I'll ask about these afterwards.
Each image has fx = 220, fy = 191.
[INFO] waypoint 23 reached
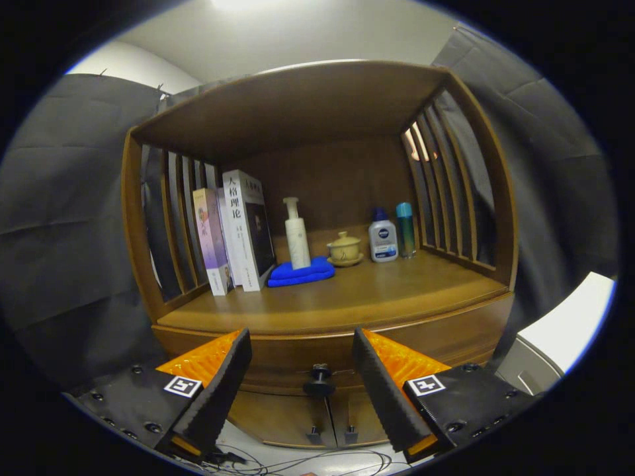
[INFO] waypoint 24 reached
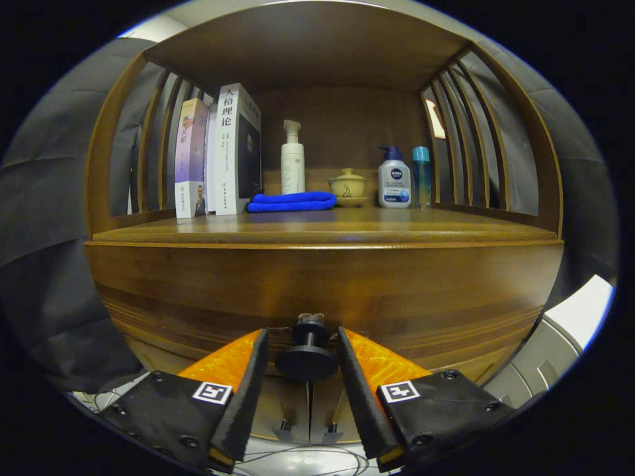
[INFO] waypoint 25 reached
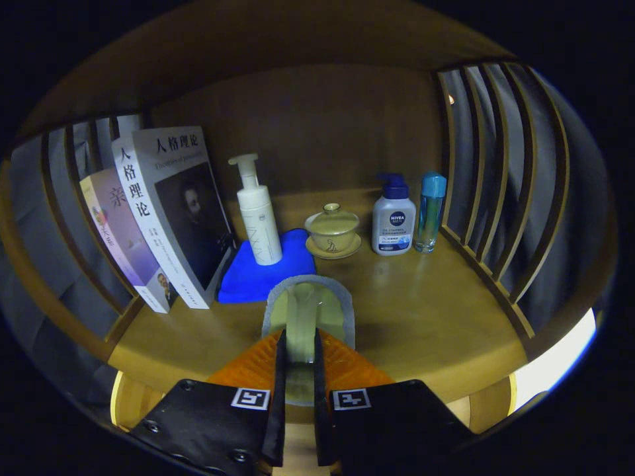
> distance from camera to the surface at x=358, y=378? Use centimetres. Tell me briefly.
Somewhere near 7.8 cm.
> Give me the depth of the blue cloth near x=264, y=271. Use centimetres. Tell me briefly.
28.9 cm, roughly.
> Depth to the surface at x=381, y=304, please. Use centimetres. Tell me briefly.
23.9 cm from the camera.
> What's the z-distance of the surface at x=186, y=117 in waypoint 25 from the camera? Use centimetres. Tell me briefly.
About 27.8 cm from the camera.
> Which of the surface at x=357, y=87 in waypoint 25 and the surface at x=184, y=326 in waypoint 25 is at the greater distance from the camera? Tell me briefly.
Looks like the surface at x=357, y=87 in waypoint 25.
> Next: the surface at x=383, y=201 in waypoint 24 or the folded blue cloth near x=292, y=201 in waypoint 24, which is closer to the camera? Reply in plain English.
The folded blue cloth near x=292, y=201 in waypoint 24, by the look of it.
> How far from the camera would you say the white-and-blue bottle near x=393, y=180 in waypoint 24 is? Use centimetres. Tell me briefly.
Roughly 37.7 cm.
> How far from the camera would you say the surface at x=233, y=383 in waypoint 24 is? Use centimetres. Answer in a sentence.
It's 7.0 cm away.
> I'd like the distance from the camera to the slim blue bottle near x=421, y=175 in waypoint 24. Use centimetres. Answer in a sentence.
That's 37.6 cm.
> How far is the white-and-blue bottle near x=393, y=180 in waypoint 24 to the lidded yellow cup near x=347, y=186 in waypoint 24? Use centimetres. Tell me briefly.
Looks like 9.1 cm.
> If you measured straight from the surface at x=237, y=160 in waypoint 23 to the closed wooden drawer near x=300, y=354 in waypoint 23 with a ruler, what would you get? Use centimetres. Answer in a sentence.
It's about 58.4 cm.
